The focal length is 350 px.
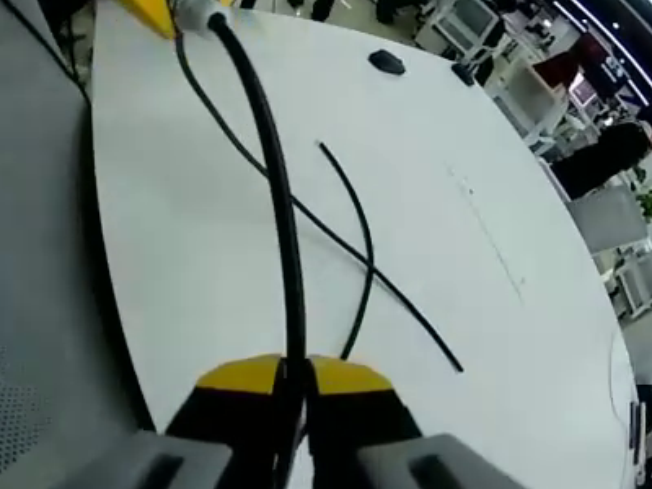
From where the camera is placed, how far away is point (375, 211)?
448 mm

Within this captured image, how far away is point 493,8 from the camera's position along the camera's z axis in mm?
2001

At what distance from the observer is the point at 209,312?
286 millimetres

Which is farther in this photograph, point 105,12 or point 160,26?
point 105,12

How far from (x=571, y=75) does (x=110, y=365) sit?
8.235ft

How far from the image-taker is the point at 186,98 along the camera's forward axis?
1.262 ft

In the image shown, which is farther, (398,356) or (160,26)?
(398,356)

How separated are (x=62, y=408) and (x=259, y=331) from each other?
18.4 cm

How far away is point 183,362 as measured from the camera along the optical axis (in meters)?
0.254

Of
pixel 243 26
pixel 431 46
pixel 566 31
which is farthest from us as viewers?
pixel 566 31

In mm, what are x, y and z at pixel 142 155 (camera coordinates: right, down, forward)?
(-194, -91, 319)

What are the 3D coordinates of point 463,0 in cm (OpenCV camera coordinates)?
(119.0, -194.1, 213.2)

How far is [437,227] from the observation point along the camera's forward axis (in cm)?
49.7

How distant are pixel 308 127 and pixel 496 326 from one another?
40.4 cm

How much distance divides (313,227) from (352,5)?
11.738ft

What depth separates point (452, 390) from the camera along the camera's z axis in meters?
0.371

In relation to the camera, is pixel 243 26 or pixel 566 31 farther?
pixel 566 31

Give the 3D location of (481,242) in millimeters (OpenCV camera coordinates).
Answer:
(264, 1, 541)

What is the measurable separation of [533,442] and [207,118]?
2.177ft

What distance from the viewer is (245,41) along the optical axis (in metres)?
0.506

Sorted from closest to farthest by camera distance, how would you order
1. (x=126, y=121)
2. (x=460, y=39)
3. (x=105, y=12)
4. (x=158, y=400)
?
(x=158, y=400) < (x=126, y=121) < (x=105, y=12) < (x=460, y=39)

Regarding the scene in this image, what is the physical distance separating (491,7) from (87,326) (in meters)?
3.023

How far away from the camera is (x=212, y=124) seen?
38.5 centimetres
